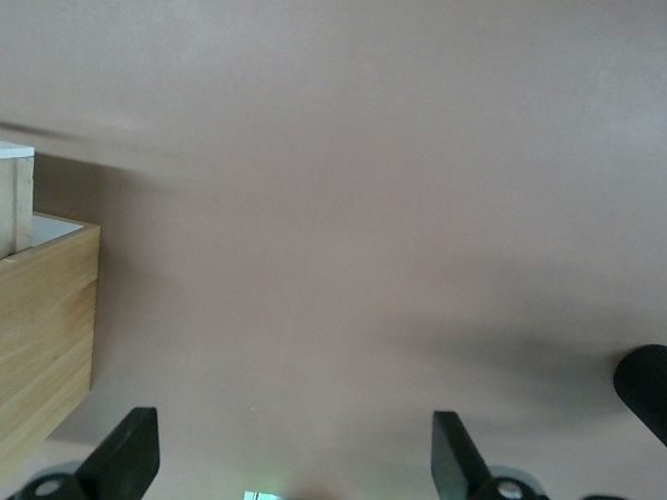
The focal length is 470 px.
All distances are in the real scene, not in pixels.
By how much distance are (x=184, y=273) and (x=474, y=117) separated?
406mm

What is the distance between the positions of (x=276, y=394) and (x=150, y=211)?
0.30 m

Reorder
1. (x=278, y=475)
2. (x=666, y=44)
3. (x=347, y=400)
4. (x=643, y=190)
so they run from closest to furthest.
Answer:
(x=666, y=44)
(x=643, y=190)
(x=347, y=400)
(x=278, y=475)

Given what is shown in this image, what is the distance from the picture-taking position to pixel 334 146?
0.55 meters

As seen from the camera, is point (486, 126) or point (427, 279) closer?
point (486, 126)

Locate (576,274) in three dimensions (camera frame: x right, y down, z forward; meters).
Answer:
(0.303, 0.031, 0.582)

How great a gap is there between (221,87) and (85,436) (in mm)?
548

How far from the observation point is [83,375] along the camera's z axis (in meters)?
0.64

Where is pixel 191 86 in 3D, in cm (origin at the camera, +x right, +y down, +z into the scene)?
(-16.5, -19.1, 54.1)

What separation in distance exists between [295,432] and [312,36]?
0.52 metres

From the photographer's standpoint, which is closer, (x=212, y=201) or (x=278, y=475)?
(x=212, y=201)

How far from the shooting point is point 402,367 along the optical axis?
63.0cm

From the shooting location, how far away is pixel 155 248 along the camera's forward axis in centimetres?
60.1

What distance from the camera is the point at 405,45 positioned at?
51.7cm

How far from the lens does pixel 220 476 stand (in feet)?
2.29

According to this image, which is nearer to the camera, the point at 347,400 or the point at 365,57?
the point at 365,57

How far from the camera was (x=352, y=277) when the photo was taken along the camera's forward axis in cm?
59.7

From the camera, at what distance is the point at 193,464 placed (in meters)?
0.69

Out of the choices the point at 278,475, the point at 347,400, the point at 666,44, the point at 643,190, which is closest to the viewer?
the point at 666,44

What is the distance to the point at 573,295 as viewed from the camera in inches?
23.19

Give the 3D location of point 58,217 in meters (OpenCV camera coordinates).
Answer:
(-0.352, -0.041, 0.592)

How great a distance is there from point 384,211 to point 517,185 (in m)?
0.16

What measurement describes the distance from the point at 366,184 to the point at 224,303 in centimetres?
24.4
